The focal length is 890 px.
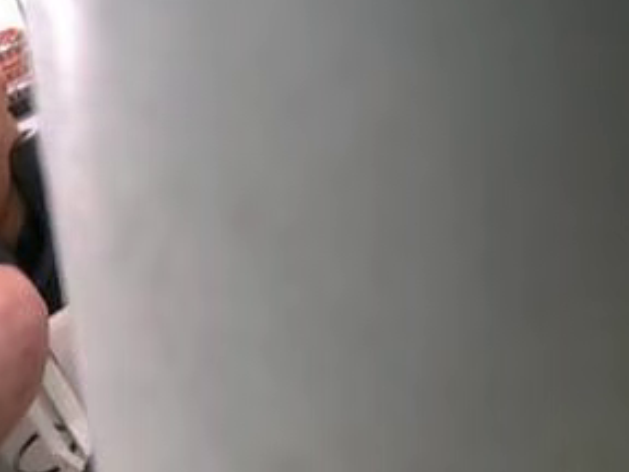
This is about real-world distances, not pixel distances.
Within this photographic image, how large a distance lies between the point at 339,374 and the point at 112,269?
0.017 metres

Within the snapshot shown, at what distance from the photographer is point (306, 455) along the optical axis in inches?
2.05

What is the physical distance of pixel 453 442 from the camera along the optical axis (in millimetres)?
50

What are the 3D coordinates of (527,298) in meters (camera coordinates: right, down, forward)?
(0.011, 0.003, 0.047)

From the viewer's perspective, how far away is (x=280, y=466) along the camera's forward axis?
5.3 centimetres

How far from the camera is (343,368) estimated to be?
0.050 m

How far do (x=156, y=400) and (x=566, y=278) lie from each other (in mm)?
27

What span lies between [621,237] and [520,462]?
0.014 metres

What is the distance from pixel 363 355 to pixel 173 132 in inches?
0.66

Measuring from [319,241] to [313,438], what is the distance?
0.040 ft

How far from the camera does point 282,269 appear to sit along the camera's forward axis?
0.050 m

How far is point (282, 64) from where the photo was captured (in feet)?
0.154

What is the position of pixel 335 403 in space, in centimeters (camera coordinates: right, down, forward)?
(0.1, 1.0, 5.1)

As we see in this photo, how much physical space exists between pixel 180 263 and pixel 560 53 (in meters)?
0.025

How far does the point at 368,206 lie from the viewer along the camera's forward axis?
4.7cm

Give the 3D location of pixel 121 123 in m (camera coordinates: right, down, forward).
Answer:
(-0.012, -0.007, 0.053)

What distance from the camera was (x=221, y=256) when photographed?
0.168 ft

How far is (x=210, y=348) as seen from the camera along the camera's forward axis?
0.173ft
